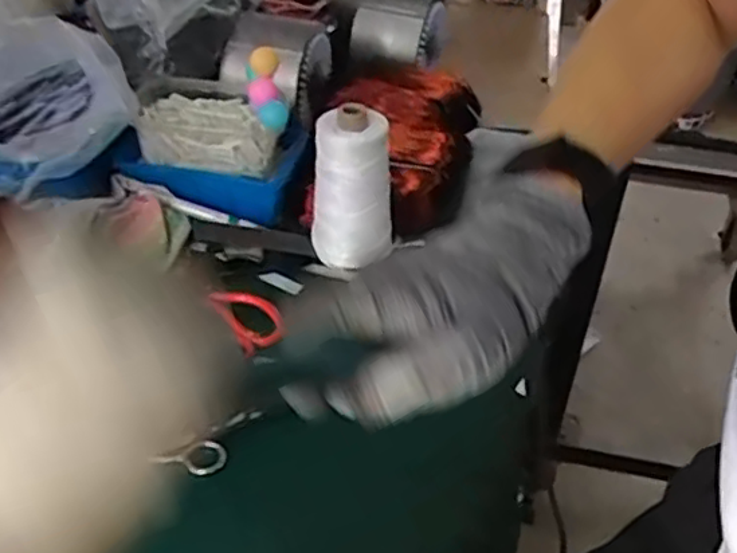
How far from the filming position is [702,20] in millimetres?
388

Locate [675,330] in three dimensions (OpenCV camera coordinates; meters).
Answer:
(0.696, 0.123, 1.674)

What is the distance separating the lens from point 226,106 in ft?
2.84

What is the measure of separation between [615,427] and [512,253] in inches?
55.78

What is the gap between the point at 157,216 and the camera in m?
0.78

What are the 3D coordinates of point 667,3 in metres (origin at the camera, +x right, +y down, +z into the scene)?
(0.158, -0.144, 0.391)

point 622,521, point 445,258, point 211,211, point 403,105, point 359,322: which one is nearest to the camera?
point 359,322

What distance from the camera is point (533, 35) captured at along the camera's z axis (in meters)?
1.57

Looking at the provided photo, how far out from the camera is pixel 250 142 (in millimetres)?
836

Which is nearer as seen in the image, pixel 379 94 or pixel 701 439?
pixel 379 94

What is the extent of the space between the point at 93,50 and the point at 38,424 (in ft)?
2.18

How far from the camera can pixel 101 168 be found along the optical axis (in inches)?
30.92

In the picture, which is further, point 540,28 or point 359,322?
point 540,28

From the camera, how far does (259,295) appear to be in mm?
749

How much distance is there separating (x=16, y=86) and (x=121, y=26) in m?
0.15

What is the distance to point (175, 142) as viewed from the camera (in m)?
0.81

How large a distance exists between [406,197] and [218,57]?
31.0cm

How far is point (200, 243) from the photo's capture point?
79.8 cm

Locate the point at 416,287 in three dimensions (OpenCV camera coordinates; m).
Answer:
(0.018, 0.004, 0.285)

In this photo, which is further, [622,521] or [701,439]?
[701,439]

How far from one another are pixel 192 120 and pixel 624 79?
0.58 meters

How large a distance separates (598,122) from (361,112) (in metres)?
0.40

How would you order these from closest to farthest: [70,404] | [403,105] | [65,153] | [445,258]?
[70,404] < [445,258] < [65,153] < [403,105]
